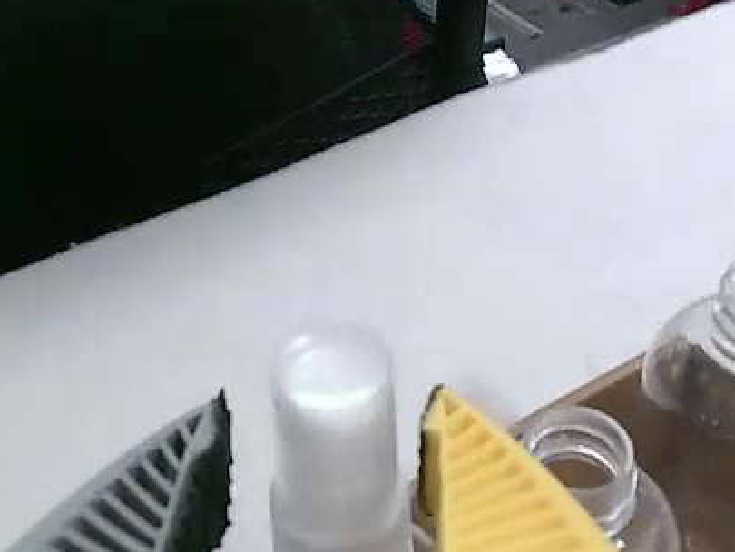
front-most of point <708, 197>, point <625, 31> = point <708, 197>
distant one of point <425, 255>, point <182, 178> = point <182, 178>
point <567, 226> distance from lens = 35 centimeters
